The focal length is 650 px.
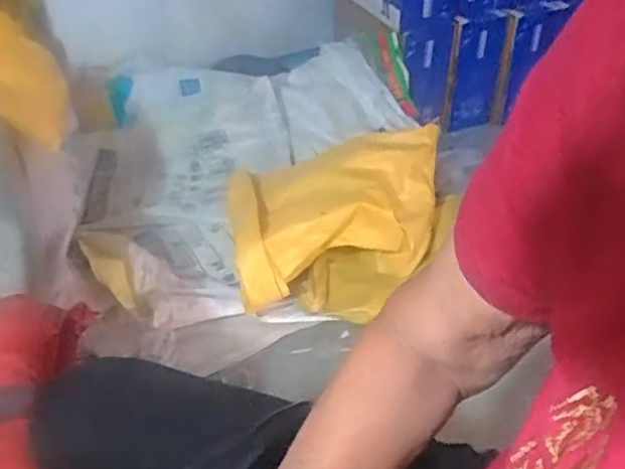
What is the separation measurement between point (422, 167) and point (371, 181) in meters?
0.120

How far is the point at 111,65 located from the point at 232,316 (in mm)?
811

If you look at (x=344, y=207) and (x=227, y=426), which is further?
(x=344, y=207)

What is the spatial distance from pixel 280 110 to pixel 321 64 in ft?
0.601

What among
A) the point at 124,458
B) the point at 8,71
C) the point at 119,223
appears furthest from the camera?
the point at 119,223

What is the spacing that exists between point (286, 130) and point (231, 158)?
0.143 meters

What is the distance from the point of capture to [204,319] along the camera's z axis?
118.7 centimetres

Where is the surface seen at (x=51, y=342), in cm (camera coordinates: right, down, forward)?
(-23.4, 9.7, 58.7)

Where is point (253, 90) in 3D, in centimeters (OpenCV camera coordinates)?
(-13.7, -33.4, 151.2)

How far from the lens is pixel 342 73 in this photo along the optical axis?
1.562m

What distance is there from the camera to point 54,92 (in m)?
1.226

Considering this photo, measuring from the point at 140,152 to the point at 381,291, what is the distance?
0.686 metres

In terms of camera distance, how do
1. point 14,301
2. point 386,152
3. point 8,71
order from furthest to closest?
point 386,152 > point 8,71 > point 14,301

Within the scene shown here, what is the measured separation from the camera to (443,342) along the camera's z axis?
36.8cm

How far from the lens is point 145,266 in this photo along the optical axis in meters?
1.179

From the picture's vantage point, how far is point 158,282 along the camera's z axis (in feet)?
3.863

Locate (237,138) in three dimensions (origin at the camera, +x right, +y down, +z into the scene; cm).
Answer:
(-16.9, -21.5, 146.5)

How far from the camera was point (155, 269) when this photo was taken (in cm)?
118.8

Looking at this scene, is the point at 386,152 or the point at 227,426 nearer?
the point at 227,426

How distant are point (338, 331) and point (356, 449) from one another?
0.838 m

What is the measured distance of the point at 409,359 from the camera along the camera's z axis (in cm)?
37.4

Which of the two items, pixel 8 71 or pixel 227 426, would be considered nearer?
pixel 227 426

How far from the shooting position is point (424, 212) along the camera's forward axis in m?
1.241
